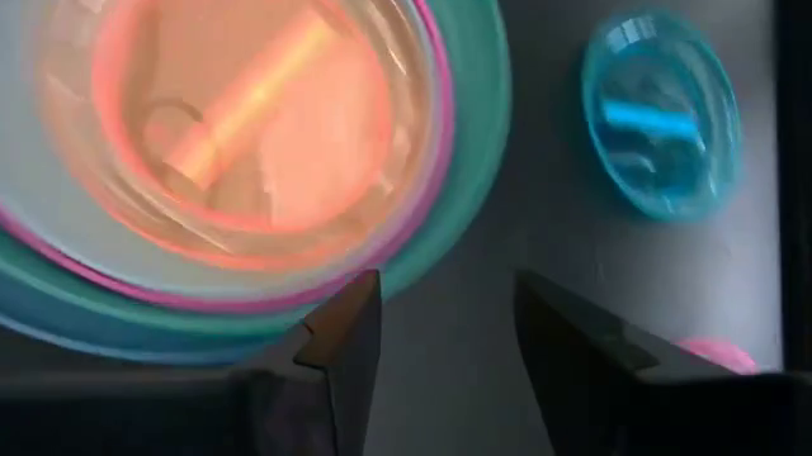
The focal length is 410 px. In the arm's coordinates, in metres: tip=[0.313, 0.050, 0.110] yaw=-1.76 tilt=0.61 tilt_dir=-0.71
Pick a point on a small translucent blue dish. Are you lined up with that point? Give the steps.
Small translucent blue dish: at (661, 112)
Going straight down, the gripper lands at: (354, 298)
Error right in the picture ≈ 0.239 m
Error up in the picture ≈ 0.143 m
Picture right, in the arm's axes = (cos(yaw), sin(yaw)) = (cos(-1.76), sin(-1.76)) = (-0.188, -0.982)
Picture up, in the arm's axes = (-sin(yaw), cos(yaw)) = (0.982, -0.188)
Move = error right × picture right + error up × picture up = 0.239 × (-0.188, -0.982) + 0.143 × (0.982, -0.188) = (0.095, -0.262) m
New position = tip + move = (0.313, 0.050) + (0.095, -0.262) = (0.408, -0.212) m
Distance to move = √(0.095² + (-0.262)²) = 0.279 m
Lined up (within 0.02 m)? 0.279 ≥ 0.02, so no
